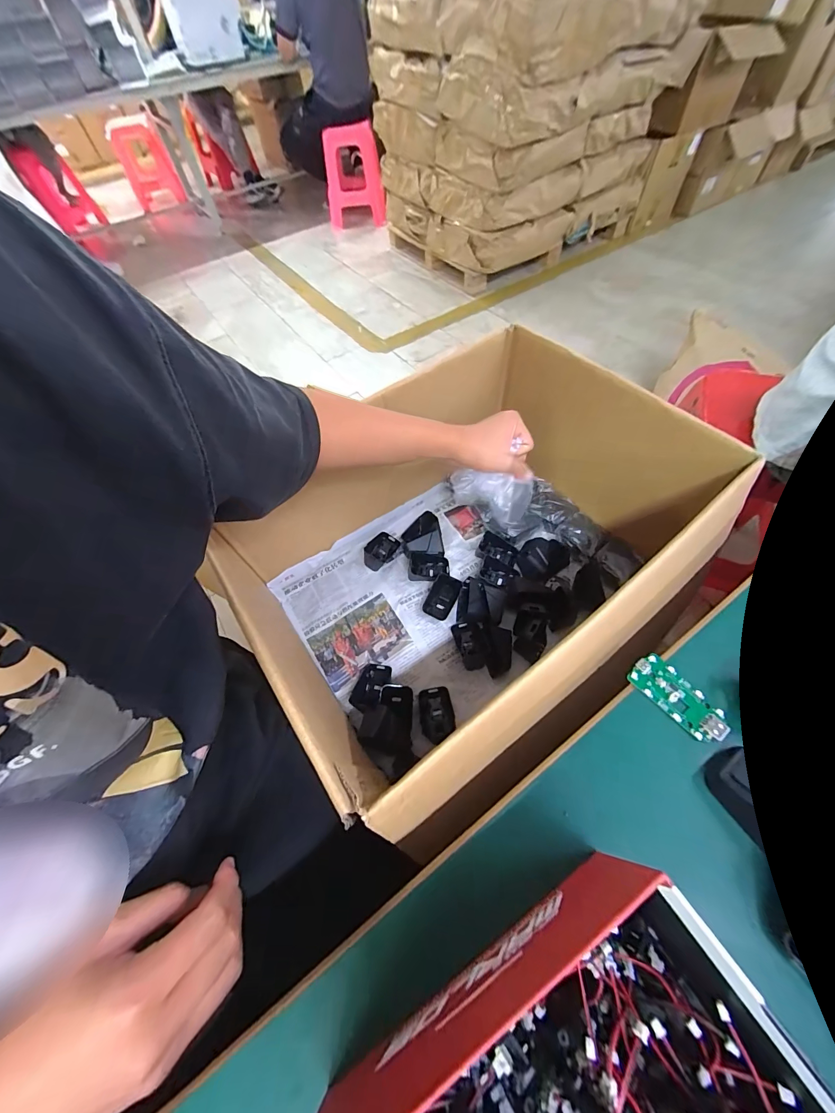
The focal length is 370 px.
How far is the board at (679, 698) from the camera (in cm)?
27.0
